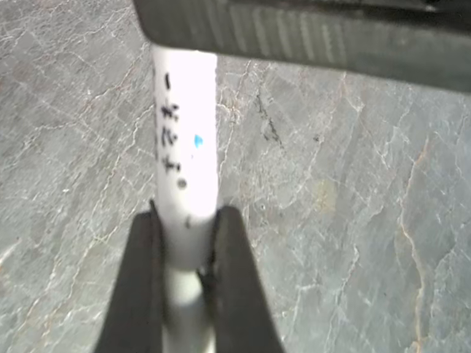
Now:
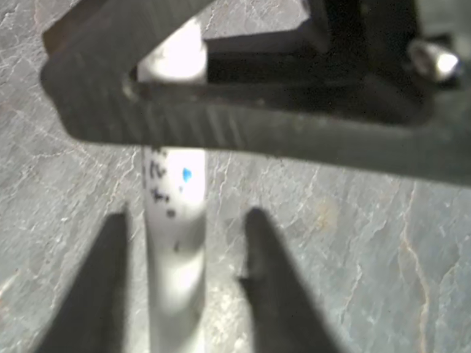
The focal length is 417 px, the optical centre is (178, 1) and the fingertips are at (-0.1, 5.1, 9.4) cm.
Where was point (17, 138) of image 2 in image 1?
[20, 109]
